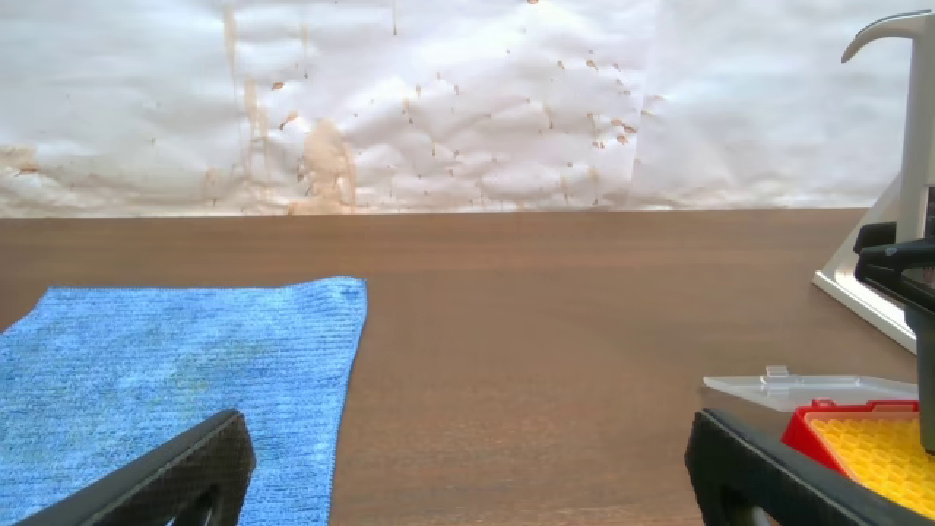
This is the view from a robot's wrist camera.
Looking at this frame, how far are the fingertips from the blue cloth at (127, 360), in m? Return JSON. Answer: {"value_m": 0.372}
